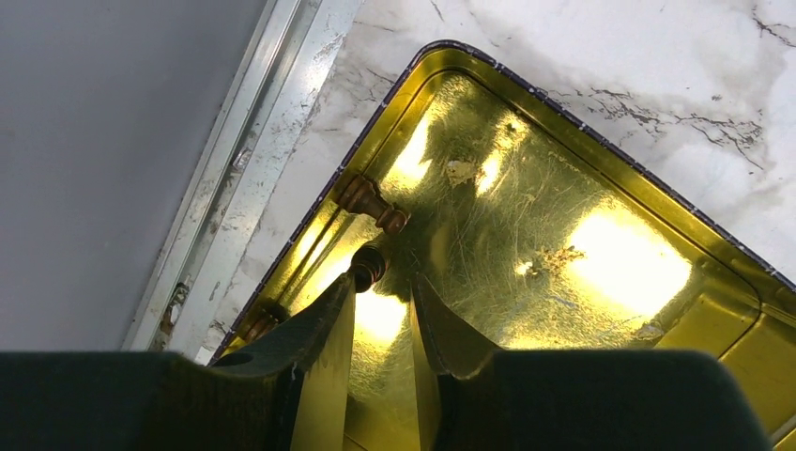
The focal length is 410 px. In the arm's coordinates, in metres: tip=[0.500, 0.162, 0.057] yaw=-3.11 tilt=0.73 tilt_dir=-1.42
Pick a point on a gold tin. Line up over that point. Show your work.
Gold tin: at (602, 151)
Where the gripper would land: (393, 260)
Gap right in the picture ≈ 0.085 m
Gap up in the picture ≈ 0.048 m
Picture right, in the arm's axes = (cos(yaw), sin(yaw)) = (cos(-3.11), sin(-3.11)) = (-1.000, -0.032)
Picture up, in the arm's axes = (-sin(yaw), cos(yaw)) = (0.032, -1.000)
Move = gap right × picture right + gap up × picture up = 0.085 × (-1.000, -0.032) + 0.048 × (0.032, -1.000) = (-0.083, -0.051) m
New position = tip + move = (0.500, 0.162) + (-0.083, -0.051) = (0.417, 0.111) m
Length of the move = √((-0.083)² + (-0.051)²) = 0.097 m
Lined up before moving (within 0.02 m)? 0.097 ≥ 0.02, so no
